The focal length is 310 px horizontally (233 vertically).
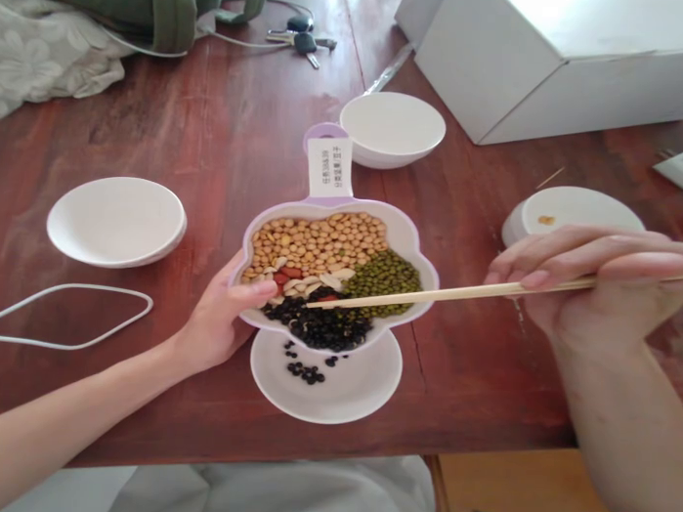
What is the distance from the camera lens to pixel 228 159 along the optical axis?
36.7 centimetres

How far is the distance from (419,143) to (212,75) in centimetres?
31.9

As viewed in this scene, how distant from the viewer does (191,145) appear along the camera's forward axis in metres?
0.365

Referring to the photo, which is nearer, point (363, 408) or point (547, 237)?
point (547, 237)

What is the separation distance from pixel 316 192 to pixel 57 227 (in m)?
0.228

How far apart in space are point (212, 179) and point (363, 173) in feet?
0.603

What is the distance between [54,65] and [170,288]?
38.7 cm

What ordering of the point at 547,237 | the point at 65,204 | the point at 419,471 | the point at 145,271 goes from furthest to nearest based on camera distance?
1. the point at 419,471
2. the point at 145,271
3. the point at 65,204
4. the point at 547,237

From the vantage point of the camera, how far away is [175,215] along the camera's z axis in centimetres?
25.8

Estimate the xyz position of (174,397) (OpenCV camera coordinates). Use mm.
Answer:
(-150, 171, 249)

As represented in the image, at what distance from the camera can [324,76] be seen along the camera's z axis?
0.462 m

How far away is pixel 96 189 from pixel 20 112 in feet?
0.875

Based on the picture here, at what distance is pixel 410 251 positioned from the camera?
0.781ft

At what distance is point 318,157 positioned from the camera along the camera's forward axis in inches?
8.20

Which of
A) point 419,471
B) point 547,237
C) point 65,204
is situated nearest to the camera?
point 547,237

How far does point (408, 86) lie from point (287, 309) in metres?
0.467

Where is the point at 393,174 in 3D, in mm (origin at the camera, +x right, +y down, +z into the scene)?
(61, -134, 412)

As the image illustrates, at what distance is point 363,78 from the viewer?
47.8cm

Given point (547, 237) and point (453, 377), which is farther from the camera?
point (453, 377)

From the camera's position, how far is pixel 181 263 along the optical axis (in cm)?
29.9

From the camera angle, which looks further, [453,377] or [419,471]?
[419,471]

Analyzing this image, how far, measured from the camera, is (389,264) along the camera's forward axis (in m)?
0.244

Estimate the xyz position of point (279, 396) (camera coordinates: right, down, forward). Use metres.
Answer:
(-0.048, 0.145, 0.229)
